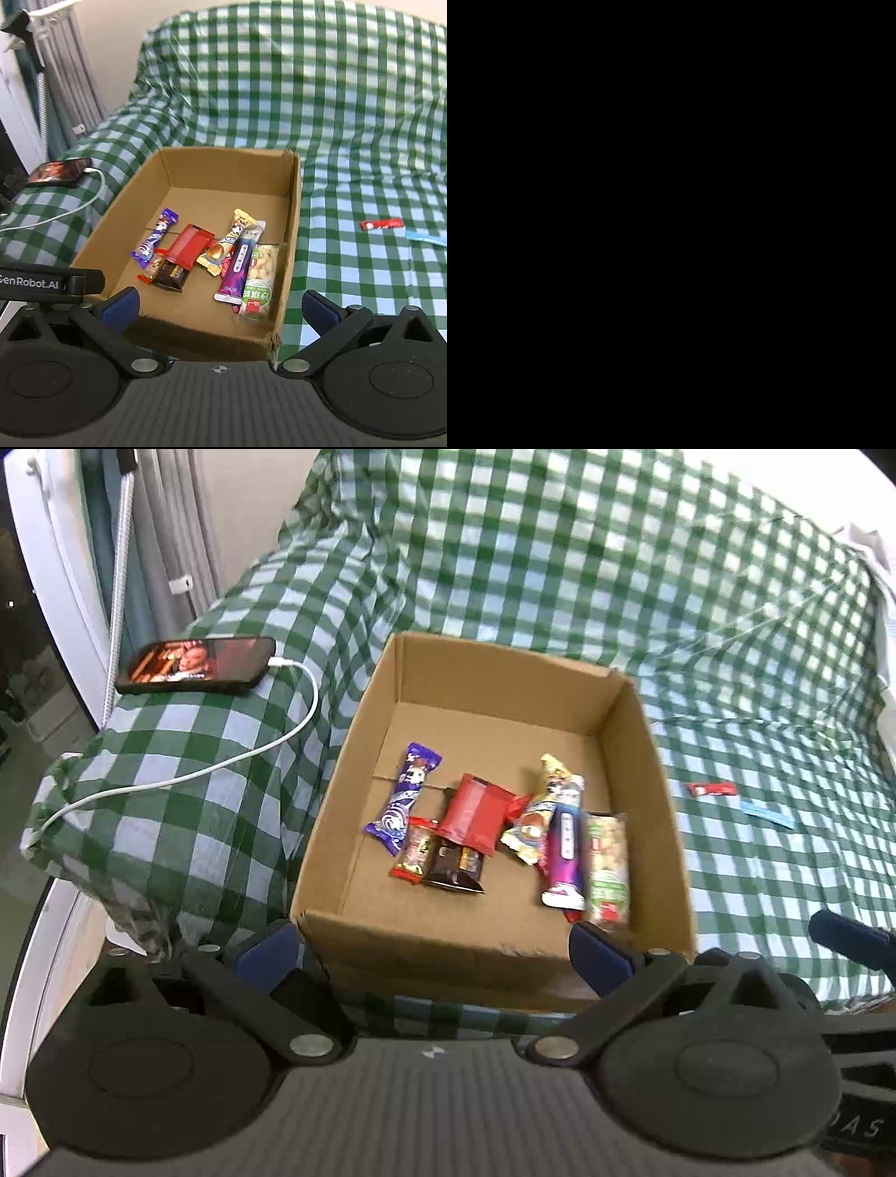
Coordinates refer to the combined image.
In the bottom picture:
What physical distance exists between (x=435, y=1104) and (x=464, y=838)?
319mm

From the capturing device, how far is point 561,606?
611 millimetres

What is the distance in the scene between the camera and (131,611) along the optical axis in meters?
0.550

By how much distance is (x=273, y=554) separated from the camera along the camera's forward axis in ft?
1.639

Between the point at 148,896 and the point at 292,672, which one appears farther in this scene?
the point at 292,672

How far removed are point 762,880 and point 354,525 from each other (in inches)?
30.86

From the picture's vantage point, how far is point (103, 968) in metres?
0.070

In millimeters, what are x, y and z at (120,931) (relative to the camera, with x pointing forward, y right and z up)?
(709, -705, -243)

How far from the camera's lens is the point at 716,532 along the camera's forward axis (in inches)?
18.36

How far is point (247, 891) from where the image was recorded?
29.6cm

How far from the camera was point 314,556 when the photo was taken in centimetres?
48.5

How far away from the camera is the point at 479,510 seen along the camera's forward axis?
527 millimetres

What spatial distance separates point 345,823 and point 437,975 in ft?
0.467

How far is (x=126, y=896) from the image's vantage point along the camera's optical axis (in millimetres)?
227

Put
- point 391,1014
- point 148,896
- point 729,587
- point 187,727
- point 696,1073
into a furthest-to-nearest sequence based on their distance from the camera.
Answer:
1. point 729,587
2. point 391,1014
3. point 187,727
4. point 148,896
5. point 696,1073

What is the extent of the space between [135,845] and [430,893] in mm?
239

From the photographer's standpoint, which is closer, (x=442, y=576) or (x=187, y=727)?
(x=187, y=727)

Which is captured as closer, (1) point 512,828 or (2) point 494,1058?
(2) point 494,1058

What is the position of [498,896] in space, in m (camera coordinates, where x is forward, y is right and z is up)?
(0.358, 0.055, -0.064)

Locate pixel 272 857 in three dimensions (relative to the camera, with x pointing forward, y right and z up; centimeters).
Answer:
(33.5, -13.9, -3.0)

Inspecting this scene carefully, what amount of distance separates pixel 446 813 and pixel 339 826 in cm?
10.5

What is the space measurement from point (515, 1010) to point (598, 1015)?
0.290m

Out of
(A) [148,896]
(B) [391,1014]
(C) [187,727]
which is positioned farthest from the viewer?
(B) [391,1014]
